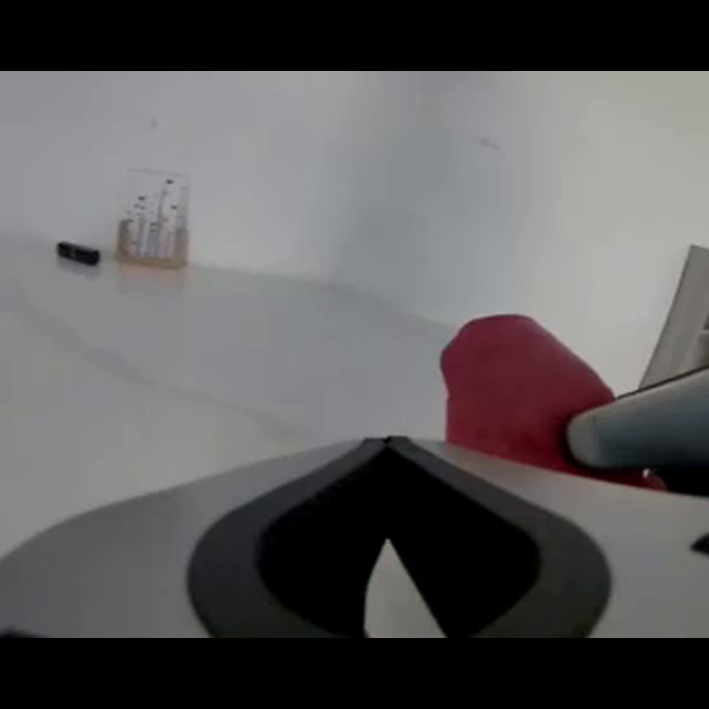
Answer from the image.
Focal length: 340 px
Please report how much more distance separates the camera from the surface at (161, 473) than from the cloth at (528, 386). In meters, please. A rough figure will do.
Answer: 0.06 metres
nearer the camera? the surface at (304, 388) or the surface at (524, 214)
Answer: the surface at (304, 388)
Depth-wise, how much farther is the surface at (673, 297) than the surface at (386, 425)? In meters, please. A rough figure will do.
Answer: 0.58 metres
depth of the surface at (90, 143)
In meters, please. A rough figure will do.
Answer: 0.40 metres
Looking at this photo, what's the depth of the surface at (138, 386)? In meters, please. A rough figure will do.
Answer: 0.27 metres
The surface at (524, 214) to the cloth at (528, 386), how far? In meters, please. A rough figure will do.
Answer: 0.62 metres
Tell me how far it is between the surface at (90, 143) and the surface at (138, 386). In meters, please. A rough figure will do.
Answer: 0.43 metres
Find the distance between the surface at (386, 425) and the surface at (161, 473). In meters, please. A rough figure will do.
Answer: 0.18 metres
